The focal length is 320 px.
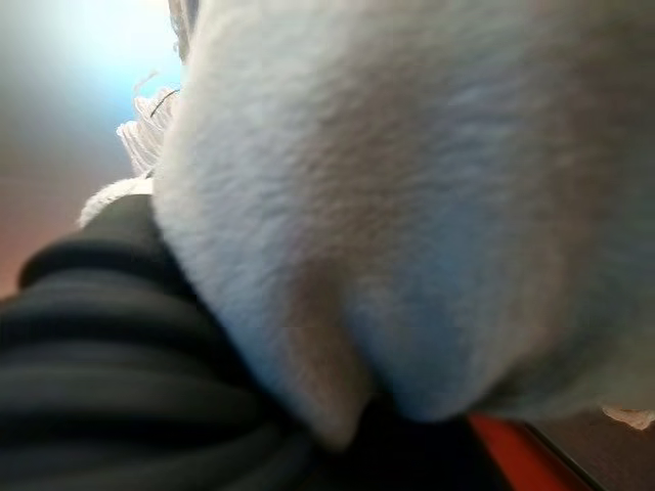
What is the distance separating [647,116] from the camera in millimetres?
45

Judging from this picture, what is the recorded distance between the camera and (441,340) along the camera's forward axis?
5.6 cm

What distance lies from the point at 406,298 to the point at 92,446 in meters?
0.050

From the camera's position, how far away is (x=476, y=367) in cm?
5.6

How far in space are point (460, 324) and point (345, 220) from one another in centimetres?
2.7

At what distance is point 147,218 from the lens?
6.1 centimetres

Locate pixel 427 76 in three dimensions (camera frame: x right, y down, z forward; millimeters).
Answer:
(18, -22, 48)

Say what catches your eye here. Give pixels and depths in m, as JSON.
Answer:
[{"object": "fabric", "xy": [410, 205], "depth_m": 0.053}]

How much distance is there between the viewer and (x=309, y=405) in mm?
56

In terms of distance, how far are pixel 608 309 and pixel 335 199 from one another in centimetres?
4.9

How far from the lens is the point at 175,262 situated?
2.24 inches

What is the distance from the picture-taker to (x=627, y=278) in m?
0.051

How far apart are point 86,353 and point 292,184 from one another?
0.038 m

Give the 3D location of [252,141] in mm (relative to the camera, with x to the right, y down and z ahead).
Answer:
(-9, -14, 53)

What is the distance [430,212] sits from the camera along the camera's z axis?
5.2 cm
